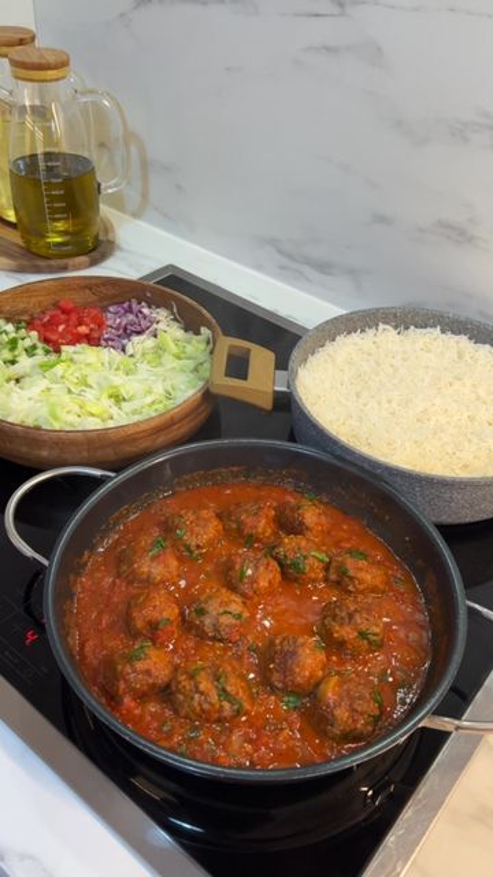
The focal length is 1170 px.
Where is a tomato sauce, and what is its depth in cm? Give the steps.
Position in the image: (248, 626)
Opposite edges: (70, 602), (429, 654)
Size in the image = √((429 − 70)² + (654 − 602)²) = 363 px
Actual size ≈ 26.8 cm
Distance = focal length × actual size / size in the image = 1170 × 26.8 / 363 = 86.4 cm
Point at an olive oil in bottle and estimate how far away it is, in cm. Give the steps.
Position in the image: (55, 203)
Opposite edges: (43, 152), (70, 255)
Size in the image = √((70 − 43)² + (255 − 152)²) = 106 px
Actual size ≈ 11.3 cm
Distance = focal length × actual size / size in the image = 1170 × 11.3 / 106 = 124.7 cm
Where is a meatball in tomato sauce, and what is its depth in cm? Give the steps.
Position in the image: (210, 692)
Opposite edges: (170, 689), (251, 695)
Size in the image = √((251 − 170)² + (695 − 689)²) = 81 px
Actual size ≈ 5.7 cm
Distance = focal length × actual size / size in the image = 1170 × 5.7 / 81 = 82.3 cm
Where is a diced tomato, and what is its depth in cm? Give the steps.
Position in the image: (69, 325)
Opposite edges: (29, 326), (104, 324)
Size in the image = √((104 − 29)² + (326 − 324)²) = 75 px
Actual size ≈ 7.4 cm
Distance = focal length × actual size / size in the image = 1170 × 7.4 / 75 = 115.4 cm
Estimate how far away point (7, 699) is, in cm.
87.0
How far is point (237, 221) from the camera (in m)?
1.277
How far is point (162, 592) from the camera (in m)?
0.877
